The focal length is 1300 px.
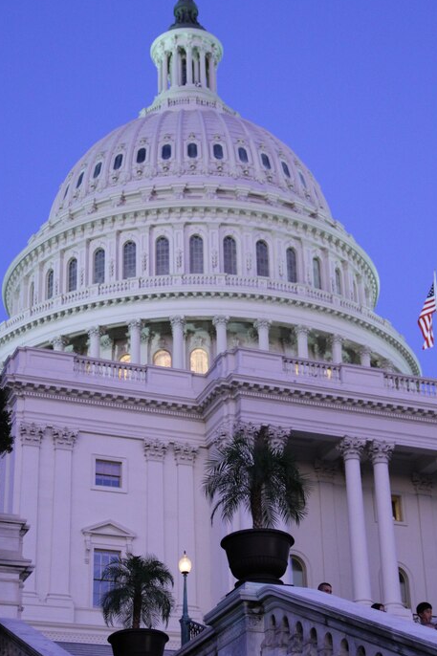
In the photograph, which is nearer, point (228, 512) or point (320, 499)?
point (228, 512)

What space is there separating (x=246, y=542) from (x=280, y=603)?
1369mm

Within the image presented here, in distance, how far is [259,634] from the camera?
14.8m

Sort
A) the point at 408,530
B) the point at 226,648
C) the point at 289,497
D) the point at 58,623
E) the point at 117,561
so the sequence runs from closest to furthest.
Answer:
1. the point at 226,648
2. the point at 289,497
3. the point at 117,561
4. the point at 58,623
5. the point at 408,530

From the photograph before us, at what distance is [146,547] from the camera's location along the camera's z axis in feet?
173

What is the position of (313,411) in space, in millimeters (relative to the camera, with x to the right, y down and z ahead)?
(4026, 3559, 55357)

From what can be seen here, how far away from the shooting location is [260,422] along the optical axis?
177ft

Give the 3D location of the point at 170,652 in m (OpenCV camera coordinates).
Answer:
(-1.37, 9.31, 37.24)

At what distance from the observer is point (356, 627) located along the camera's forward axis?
12684 mm

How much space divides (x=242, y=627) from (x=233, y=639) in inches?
10.3

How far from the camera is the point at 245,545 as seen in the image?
615 inches

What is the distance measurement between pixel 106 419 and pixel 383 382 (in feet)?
41.8

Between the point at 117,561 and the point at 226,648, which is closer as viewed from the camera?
the point at 226,648

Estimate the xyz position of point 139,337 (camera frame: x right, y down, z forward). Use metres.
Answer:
(-4.84, 0.56, 79.44)

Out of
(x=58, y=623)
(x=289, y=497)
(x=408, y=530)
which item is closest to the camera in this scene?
(x=289, y=497)

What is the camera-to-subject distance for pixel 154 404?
55.7 m

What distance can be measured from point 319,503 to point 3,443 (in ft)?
97.7

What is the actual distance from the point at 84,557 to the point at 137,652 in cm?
3254

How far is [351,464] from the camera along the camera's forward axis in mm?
55479

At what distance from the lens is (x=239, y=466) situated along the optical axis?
73.6 feet

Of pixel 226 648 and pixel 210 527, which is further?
pixel 210 527

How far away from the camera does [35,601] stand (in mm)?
49108

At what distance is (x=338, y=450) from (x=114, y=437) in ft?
31.8
